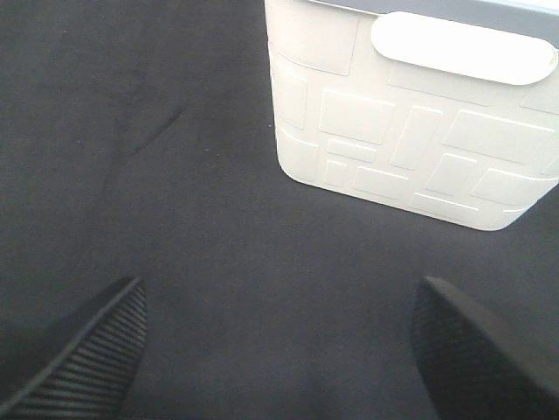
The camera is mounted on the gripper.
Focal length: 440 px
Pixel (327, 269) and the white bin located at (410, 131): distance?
12.8 centimetres
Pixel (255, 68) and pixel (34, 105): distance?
22.9 centimetres
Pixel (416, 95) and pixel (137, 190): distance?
25.1 centimetres
